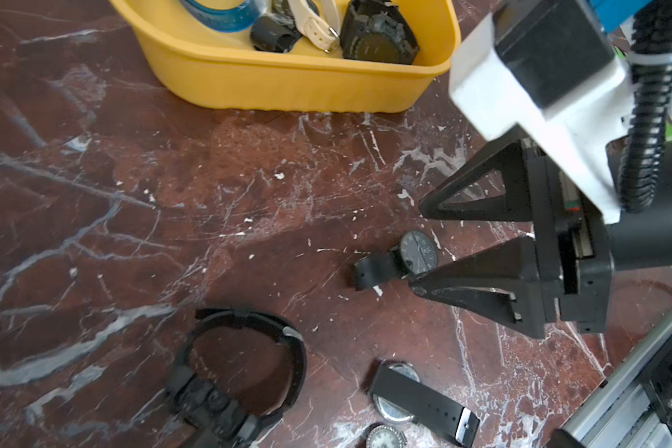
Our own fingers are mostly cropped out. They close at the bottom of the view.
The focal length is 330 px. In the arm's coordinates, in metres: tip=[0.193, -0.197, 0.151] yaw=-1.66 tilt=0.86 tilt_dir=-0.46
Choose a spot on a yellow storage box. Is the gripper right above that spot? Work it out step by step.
Yellow storage box: pixel (274, 81)
Spot straight below the gripper: (303, 407)
Gap right in the image ≈ -0.043 m
Gap up in the image ≈ 0.200 m
Image right, in the arm's axes = (cos(yaw), sin(yaw)) = (cos(-1.66), sin(-1.66)) = (-0.089, -0.996)
Image up, in the arm's axes = (-sin(yaw), cos(yaw)) = (0.996, -0.089)
Move = gap right × image right + gap up × image up = -0.043 × (-0.089, -0.996) + 0.200 × (0.996, -0.089) = (0.203, 0.025) m
New position = tip + move = (0.193, -0.197) + (0.203, 0.025) = (0.396, -0.172) m
Distance to move = √(0.203² + 0.025²) = 0.205 m
Lined up (within 0.02 m)? 0.205 ≥ 0.02, so no
